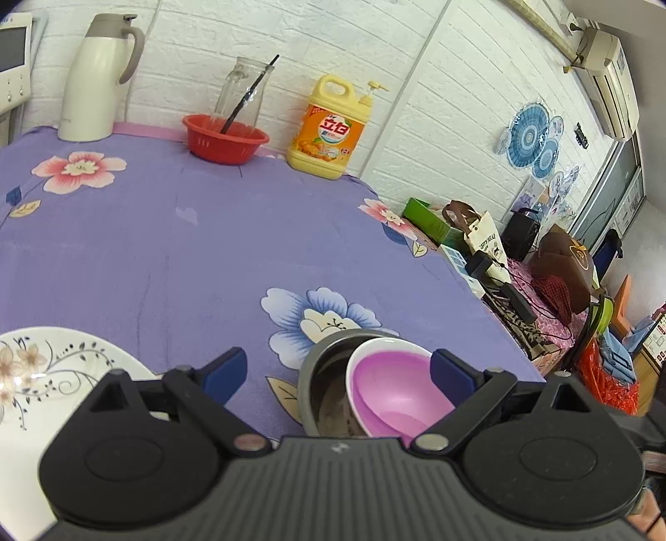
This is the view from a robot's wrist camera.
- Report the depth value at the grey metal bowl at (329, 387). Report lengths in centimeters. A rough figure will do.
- 22 cm
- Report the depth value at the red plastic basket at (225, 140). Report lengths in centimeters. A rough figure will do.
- 48 cm
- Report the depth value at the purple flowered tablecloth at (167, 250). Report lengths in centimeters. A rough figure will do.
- 28 cm
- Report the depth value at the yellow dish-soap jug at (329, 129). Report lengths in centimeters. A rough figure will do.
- 62 cm
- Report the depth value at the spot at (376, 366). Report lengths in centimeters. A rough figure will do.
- 22 cm
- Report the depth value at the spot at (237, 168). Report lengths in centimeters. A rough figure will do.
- 54 cm
